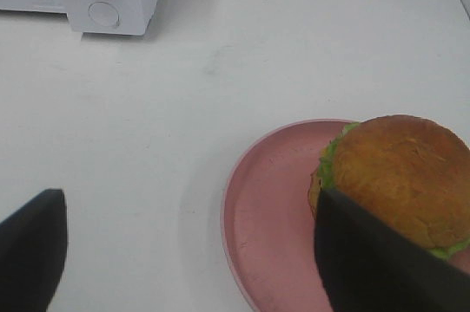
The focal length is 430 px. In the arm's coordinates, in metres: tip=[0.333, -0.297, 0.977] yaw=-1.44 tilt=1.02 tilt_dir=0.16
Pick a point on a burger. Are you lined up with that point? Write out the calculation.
Burger: pixel (400, 166)
Spot straight below the gripper: below the image
Offset right in the image ≈ 0.136 m
Offset up in the image ≈ 0.095 m
Image right, in the arm's axes = (cos(yaw), sin(yaw)) = (cos(-1.44), sin(-1.44)) = (0.130, -0.991)
Image up, in the arm's axes = (-sin(yaw), cos(yaw)) = (0.991, 0.130)
Move = offset right × image right + offset up × image up = 0.136 × (0.130, -0.991) + 0.095 × (0.991, 0.130) = (0.112, -0.122) m
Target = tip + move = (0.333, -0.297) + (0.112, -0.122) = (0.445, -0.419) m
Distance to move = √(0.112² + (-0.122)²) = 0.166 m
Lined up (within 0.02 m)? 0.166 ≥ 0.02, so no
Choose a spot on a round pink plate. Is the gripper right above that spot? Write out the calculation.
Round pink plate: pixel (270, 210)
Spot straight below the gripper: below the image
Offset right in the image ≈ 0.065 m
Offset up in the image ≈ 0.111 m
Image right, in the arm's axes = (cos(yaw), sin(yaw)) = (cos(-1.44), sin(-1.44)) = (0.130, -0.991)
Image up, in the arm's axes = (-sin(yaw), cos(yaw)) = (0.991, 0.130)
Move = offset right × image right + offset up × image up = 0.065 × (0.130, -0.991) + 0.111 × (0.991, 0.130) = (0.118, -0.050) m
Target = tip + move = (0.333, -0.297) + (0.118, -0.050) = (0.451, -0.347) m
Distance to move = √(0.118² + (-0.050)²) = 0.128 m
Lined up (within 0.02 m)? 0.128 ≥ 0.02, so no
